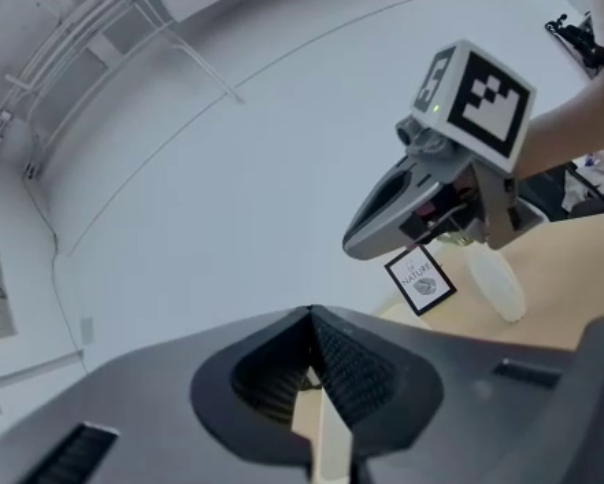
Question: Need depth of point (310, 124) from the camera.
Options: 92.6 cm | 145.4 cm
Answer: 92.6 cm

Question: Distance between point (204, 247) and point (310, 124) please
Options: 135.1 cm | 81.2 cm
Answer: 81.2 cm

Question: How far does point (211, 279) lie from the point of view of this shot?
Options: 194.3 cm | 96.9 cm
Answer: 96.9 cm

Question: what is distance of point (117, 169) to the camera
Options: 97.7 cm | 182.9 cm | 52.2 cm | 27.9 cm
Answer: 97.7 cm

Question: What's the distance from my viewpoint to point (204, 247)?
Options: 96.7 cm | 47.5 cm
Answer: 96.7 cm

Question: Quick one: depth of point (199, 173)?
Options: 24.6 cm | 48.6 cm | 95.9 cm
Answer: 95.9 cm

